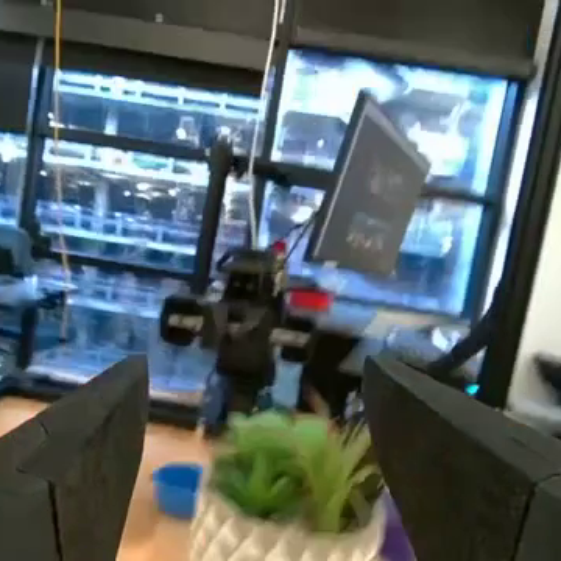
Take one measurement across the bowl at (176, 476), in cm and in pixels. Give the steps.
Physical size ≈ 6.0 cm
Edge pixels: (177, 463), (177, 518)
Apparent size = 518 - 463 = 55 px
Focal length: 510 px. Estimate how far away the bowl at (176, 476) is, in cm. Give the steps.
Distance = focal length × physical size / apparent size = 510 × 6.0 / 55 = 55.6 cm
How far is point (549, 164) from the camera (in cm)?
72.7
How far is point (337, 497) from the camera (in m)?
0.32
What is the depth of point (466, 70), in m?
3.29
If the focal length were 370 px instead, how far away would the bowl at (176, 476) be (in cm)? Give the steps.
Distance = focal length × physical size / apparent size = 370 × 6.0 / 55 = 40.4 cm
